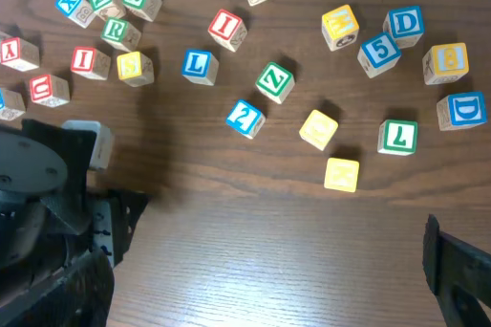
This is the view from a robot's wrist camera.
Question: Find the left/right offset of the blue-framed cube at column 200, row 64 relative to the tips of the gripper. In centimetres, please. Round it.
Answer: 7 cm left

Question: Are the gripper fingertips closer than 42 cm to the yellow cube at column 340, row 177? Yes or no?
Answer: Yes

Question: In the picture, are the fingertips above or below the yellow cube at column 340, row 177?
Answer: Below

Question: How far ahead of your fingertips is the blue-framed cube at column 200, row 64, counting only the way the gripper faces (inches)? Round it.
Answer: Approximately 11 in

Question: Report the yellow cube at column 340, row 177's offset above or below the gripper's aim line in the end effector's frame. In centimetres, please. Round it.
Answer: 8 cm down

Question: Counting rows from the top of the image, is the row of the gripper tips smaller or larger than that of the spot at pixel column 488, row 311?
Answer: Smaller

